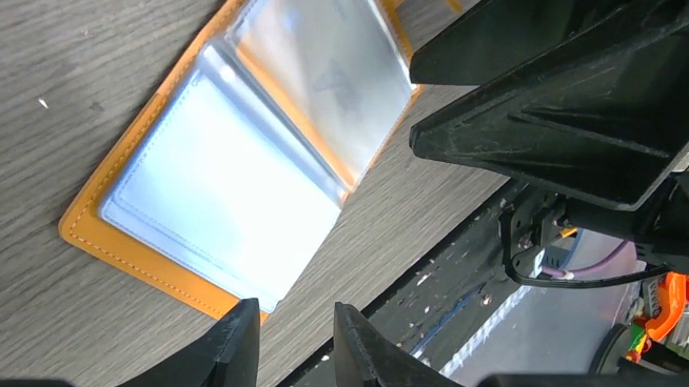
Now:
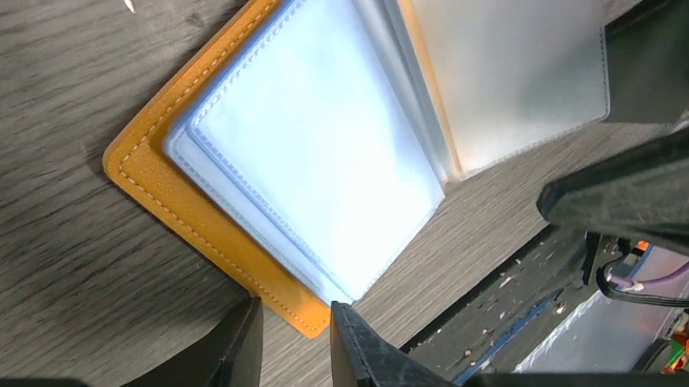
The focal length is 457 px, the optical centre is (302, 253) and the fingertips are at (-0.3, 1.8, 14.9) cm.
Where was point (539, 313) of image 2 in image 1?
[465, 306]
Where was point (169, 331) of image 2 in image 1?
[105, 336]
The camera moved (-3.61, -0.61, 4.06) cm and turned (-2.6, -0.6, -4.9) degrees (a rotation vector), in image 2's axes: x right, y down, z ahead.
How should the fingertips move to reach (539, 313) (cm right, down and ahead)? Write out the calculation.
Same point in image 1: (465, 306)
Lens distortion: small
Without the rotation = (465, 306) rotated by (2.6, 0.6, 4.9) degrees = (465, 299)
Shift in x = 465 - 539 = -74 px
Pixels from centre = 465 - 302 = 163 px
Depth = (focal length * move right - pixels from centre * move ahead) / shift = (457 * (-3.61) - 163 * 4.06) / (-74) = (-1649.77 - 661.78) / (-74) = -2311.55 / (-74) = 31.2 cm
Right of the camera ~ 16.4 cm
Down from the camera ~ 4.2 cm
Offset = (right, down, depth) - fingertips = (16.4, 4.2, 31.2) - (-0.3, 1.8, 14.9) = (16.7, 2.4, 16.3) cm
If I closed now, would that point be between the fingertips? no
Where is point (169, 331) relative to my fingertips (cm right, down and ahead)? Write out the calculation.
Same point in image 1: (105, 336)
Lens distortion: small
Without the rotation = (105, 336) rotated by (2.6, 0.6, 4.9) degrees = (106, 298)
Shift in x = 106 - 169 = -63 px
Pixels from centre = 106 - 302 = -196 px
Depth = (focal length * move right - pixels from centre * move ahead) / shift = (457 * (-3.61) - (-196) * 4.06) / (-63) = (-1649.77 - (-795.76)) / (-63) = -854.01 / (-63) = 13.6 cm
Right of the camera = (x - centre x) * depth / focal length = (169 - 302) * 13.6 / 457 = -4.0 cm
Down from the camera = (y - centre y) * depth / focal length = (331 - 253) * 13.6 / 457 = 2.3 cm
Offset = (right, down, depth) - fingertips = (-4.0, 2.3, 13.6) - (-0.3, 1.8, 14.9) = (-3.7, 0.5, -1.3) cm
If I closed now, would that point be between the fingertips? maybe
